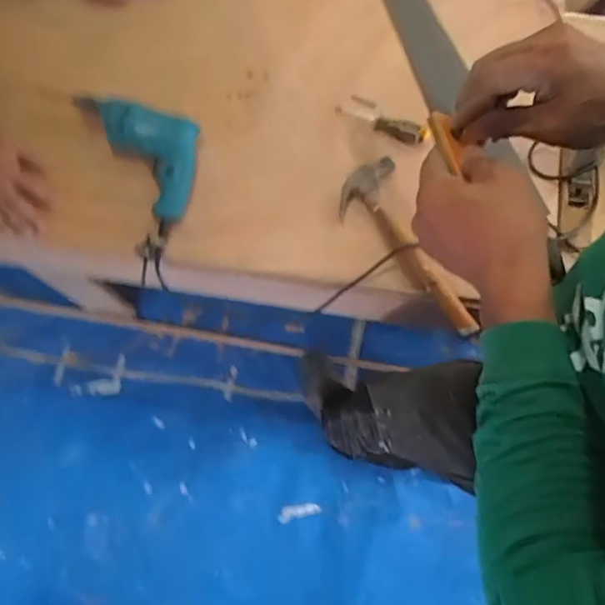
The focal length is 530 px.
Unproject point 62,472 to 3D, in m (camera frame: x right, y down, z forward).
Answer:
(-0.626, 0.443, 1.376)

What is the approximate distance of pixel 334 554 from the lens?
130.8 cm

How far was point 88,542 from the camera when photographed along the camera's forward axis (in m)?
1.33

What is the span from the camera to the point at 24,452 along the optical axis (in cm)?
139.8

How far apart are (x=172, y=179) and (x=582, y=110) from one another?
59.4 cm

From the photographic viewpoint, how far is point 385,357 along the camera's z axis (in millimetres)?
1473

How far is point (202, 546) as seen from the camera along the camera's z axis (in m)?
1.32

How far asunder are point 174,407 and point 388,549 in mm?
656

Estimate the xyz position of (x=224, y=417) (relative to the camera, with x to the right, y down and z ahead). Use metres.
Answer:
(-0.207, 0.304, 1.405)

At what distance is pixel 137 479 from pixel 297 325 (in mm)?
590

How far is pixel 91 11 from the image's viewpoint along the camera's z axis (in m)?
0.92

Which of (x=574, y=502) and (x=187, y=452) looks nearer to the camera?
(x=574, y=502)

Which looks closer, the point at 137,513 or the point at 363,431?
the point at 363,431

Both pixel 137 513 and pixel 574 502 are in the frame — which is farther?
pixel 137 513

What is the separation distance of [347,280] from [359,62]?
385 millimetres

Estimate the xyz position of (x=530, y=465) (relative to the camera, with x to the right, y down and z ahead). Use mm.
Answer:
(137, 98, 319)

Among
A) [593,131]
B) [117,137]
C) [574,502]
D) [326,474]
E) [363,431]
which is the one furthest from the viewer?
[326,474]

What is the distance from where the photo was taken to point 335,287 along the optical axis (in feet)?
2.86

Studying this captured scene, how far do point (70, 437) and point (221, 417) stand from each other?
0.41 meters

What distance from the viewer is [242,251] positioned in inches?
34.59

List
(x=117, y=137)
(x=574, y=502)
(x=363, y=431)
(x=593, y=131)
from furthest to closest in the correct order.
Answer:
(x=363, y=431)
(x=117, y=137)
(x=593, y=131)
(x=574, y=502)

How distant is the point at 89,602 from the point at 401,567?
29.99 inches

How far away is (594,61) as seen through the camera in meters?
0.38
